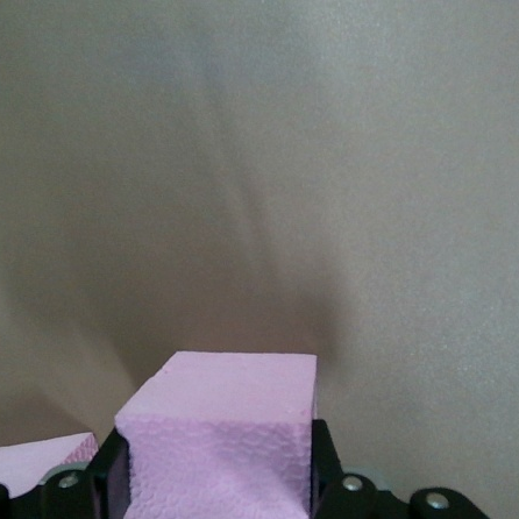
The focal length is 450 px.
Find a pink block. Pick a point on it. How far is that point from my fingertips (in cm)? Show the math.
Where the fingertips would meet: pixel (223, 454), depth ≈ 16.4 cm
Pink block: pixel (218, 425), depth ≈ 12.9 cm
Ahead = object depth − fingertip depth = 12.9 − 16.4 = -3.5 cm
Right of the fingertips ≈ 0.1 cm
Down from the fingertips ≈ -2.2 cm
Total distance = √(ahead² + right² + down²) = √((-3.5)² + 0.1² + (-2.2)²) = 4.1 cm
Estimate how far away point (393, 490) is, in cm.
18.8
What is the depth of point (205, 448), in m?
0.131
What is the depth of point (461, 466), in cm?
18.2
